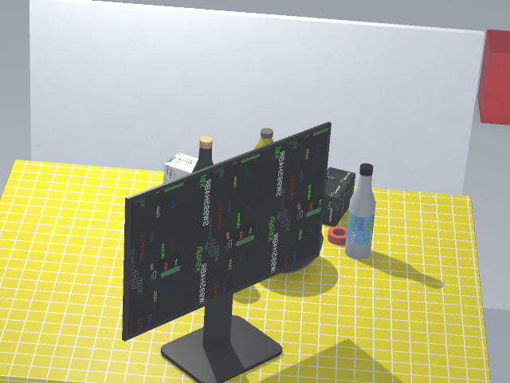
In this image, the depth of the box at column 337, row 195 is roughly 3.94 metres.
Of the surface at column 169, row 179 and the monitor at column 222, row 249, the camera is closer to the monitor at column 222, row 249.
Depth comparison of the surface at column 139, row 311 and the surface at column 119, row 205: the farther is the surface at column 119, row 205.
The surface at column 307, row 353 is at a depth of 3.52 metres.
From the bottle at column 361, row 216 to the surface at column 169, row 179 it is 0.53 metres.
The distance between the lens and the bottle at column 361, row 216 is 3.79 metres.
The surface at column 343, row 165 sits 4.43 metres from the camera.
